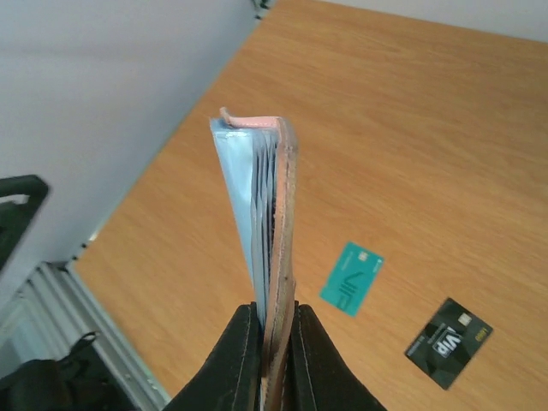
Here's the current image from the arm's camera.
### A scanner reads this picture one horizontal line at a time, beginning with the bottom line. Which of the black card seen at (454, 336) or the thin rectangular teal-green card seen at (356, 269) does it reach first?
The black card.

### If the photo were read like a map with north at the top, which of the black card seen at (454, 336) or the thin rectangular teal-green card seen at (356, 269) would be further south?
The black card.

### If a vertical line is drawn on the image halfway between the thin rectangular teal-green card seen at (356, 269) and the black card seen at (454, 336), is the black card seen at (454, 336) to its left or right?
Right.

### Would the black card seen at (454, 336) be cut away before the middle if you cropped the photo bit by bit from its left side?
No.

